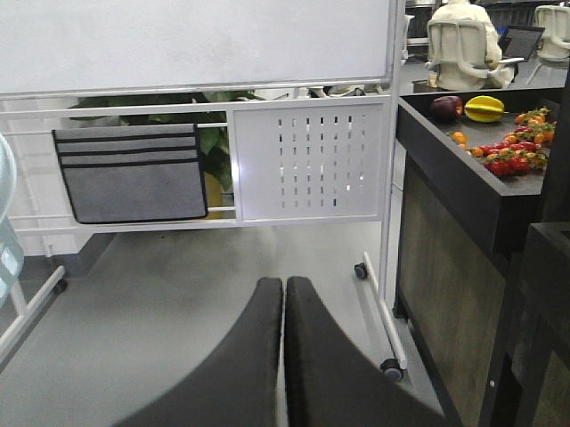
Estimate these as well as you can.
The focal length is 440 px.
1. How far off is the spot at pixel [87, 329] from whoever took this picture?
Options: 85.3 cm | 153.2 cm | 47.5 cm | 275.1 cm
153.2 cm
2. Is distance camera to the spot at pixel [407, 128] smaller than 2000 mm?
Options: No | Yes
Yes
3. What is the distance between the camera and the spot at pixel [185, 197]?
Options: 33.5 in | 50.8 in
50.8 in
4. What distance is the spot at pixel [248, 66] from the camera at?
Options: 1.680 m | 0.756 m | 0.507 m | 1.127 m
1.127 m
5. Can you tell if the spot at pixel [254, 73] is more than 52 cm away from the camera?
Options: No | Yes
Yes
